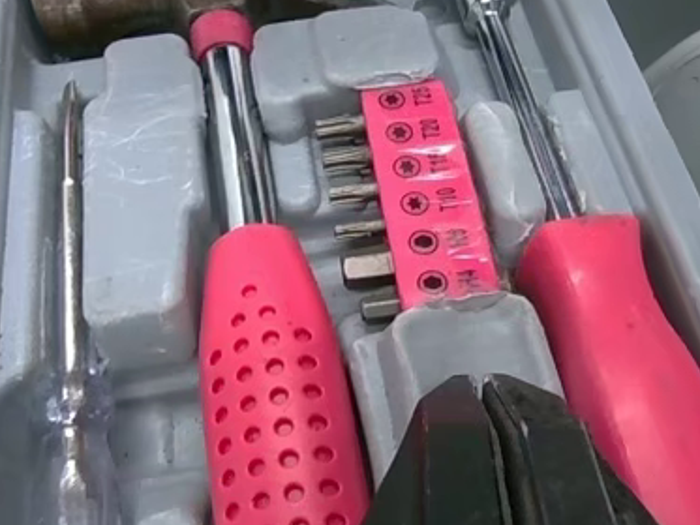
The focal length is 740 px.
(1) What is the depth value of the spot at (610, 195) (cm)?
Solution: Close to 12.5 centimetres.
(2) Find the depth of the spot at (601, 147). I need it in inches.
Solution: Depth: 5.2 inches.
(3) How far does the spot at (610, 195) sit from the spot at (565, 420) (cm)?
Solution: It's about 5.9 centimetres.
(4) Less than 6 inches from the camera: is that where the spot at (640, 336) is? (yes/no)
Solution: Yes.
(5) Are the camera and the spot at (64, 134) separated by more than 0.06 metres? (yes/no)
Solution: Yes.
